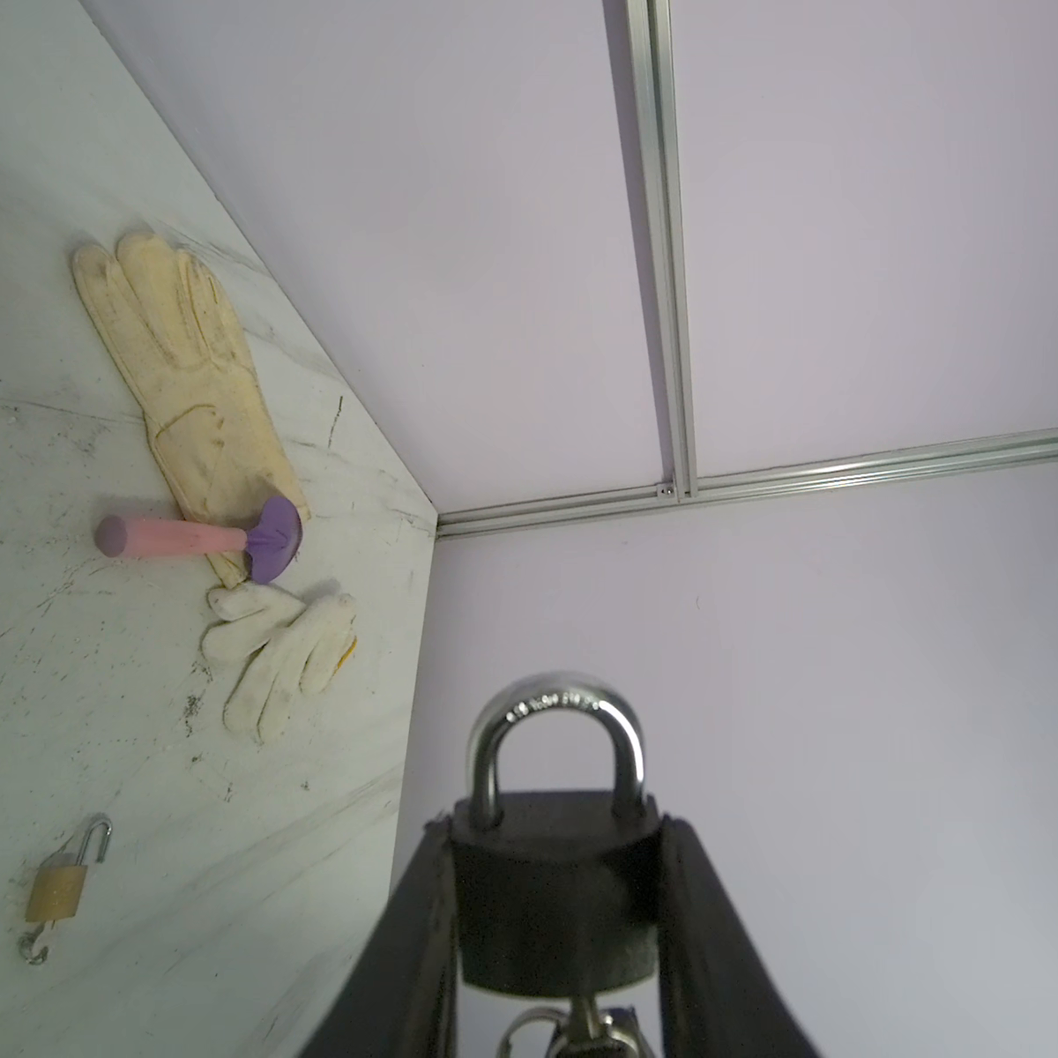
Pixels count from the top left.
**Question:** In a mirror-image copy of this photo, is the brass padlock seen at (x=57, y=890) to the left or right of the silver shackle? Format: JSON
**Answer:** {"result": "right"}

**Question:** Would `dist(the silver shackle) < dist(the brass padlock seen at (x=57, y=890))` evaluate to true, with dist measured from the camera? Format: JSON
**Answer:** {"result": "yes"}

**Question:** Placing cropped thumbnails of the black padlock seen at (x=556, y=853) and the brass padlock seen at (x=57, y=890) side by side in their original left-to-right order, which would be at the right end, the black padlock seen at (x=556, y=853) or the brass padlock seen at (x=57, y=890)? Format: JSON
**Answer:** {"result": "the black padlock"}

